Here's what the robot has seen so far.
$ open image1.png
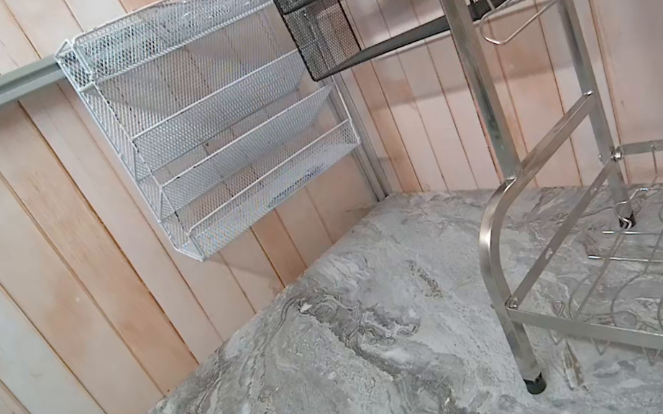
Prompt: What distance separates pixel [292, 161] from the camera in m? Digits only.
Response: 0.817

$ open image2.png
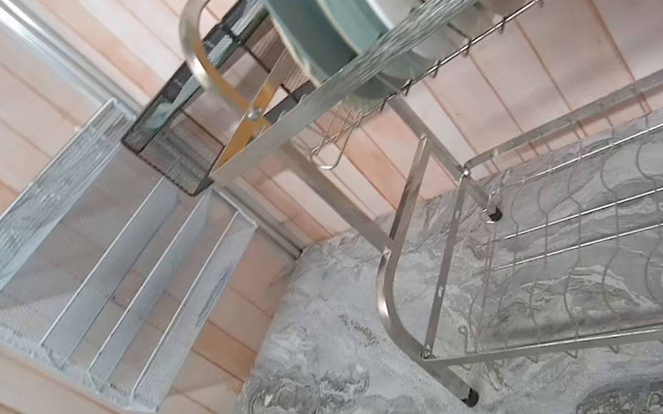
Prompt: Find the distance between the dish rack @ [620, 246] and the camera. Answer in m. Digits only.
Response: 0.444

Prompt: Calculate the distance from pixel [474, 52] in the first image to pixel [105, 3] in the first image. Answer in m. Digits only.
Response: 0.629

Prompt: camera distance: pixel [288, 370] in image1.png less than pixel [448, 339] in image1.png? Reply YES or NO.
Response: NO

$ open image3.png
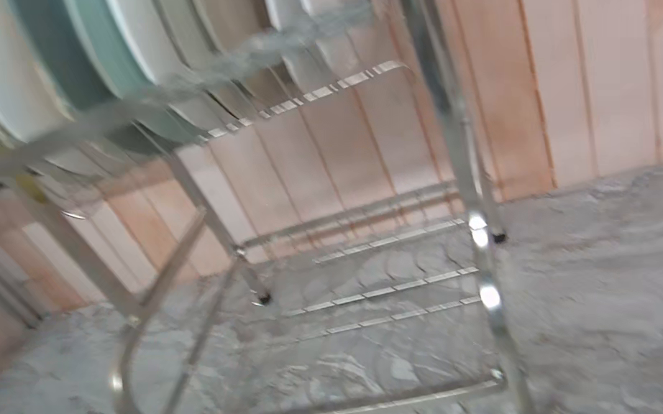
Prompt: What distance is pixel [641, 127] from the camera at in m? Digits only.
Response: 0.522

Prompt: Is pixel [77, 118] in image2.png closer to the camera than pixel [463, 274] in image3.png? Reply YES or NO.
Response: NO

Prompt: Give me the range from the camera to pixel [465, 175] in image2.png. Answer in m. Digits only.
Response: 0.574

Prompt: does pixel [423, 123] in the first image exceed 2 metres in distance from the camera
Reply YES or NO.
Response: NO

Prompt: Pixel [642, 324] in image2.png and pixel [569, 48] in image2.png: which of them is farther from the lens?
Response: pixel [569, 48] in image2.png

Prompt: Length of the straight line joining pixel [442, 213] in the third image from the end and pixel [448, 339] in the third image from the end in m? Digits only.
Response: 0.304

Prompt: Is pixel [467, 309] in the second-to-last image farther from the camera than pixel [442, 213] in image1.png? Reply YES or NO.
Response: NO

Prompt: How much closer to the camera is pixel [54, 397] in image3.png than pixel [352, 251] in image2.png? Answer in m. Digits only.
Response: 0.140

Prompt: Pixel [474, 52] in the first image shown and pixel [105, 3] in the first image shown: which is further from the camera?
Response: pixel [105, 3] in the first image shown

